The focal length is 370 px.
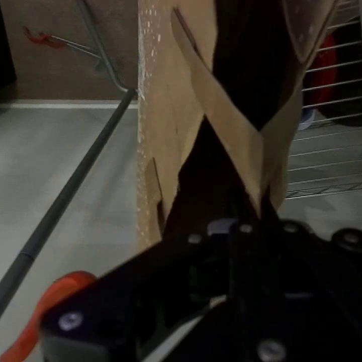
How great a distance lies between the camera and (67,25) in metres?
1.563

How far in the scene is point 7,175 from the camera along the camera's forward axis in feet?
3.732

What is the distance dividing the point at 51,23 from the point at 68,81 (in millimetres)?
246

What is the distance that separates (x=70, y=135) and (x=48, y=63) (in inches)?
18.60

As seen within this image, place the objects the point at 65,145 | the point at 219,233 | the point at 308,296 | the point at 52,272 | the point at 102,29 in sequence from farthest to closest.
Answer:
1. the point at 102,29
2. the point at 65,145
3. the point at 52,272
4. the point at 219,233
5. the point at 308,296

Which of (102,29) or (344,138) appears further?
(102,29)

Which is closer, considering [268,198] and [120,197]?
[268,198]

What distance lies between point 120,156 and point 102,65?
23.48 inches

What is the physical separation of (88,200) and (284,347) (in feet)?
3.237

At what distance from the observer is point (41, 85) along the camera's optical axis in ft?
5.536

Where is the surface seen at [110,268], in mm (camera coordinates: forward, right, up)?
(794, -152, -188)

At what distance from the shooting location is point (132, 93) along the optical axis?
1312mm

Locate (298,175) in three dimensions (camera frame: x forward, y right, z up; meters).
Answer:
(1.032, 0.330, 0.013)

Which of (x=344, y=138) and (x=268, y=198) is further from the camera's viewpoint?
(x=344, y=138)

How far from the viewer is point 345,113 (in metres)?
0.849

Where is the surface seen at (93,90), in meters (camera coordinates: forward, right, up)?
(1.662, -0.392, 0.408)

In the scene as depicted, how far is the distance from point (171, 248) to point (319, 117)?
2.721 feet

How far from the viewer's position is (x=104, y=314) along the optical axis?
8.8 cm

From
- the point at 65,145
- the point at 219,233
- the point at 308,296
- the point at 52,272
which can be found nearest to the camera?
the point at 308,296

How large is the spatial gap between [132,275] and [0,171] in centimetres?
119.1

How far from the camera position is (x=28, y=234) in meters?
0.896

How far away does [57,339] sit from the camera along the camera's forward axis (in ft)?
0.263

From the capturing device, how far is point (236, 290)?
0.091 m
